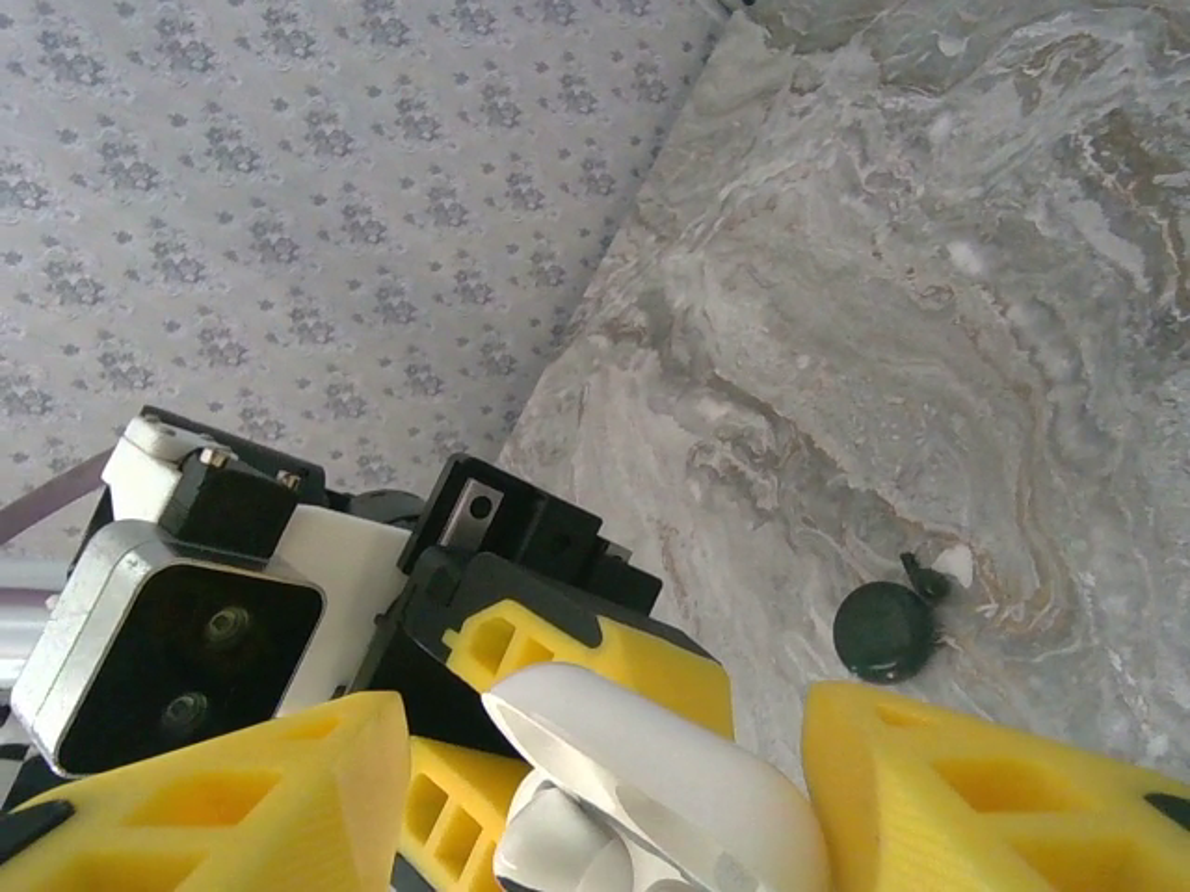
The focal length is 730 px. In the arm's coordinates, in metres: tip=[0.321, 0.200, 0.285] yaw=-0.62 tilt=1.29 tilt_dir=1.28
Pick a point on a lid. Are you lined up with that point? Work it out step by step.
Lid: pixel (670, 770)
Where the gripper would land if lowered vertically: (605, 721)
Gap right in the picture: about 0.007 m
Gap up in the picture: about -0.006 m
Picture right, in the arm's axes = (cos(yaw), sin(yaw)) = (cos(-0.62), sin(-0.62)) = (0.814, -0.581)
Picture up, in the arm's axes = (-sin(yaw), cos(yaw)) = (0.581, 0.814)
Move = gap right * picture right + gap up * picture up = 0.007 * (0.814, -0.581) + (-0.006) * (0.581, 0.814) = (0.002, -0.009) m
Goal = tip + move = (0.321, 0.200) + (0.002, -0.009) = (0.323, 0.191) m
Distance to move = sqrt(0.002^2 + (-0.009)^2) = 0.009 m
Lined up (within 0.02 m)? 0.009 < 0.02, so yes
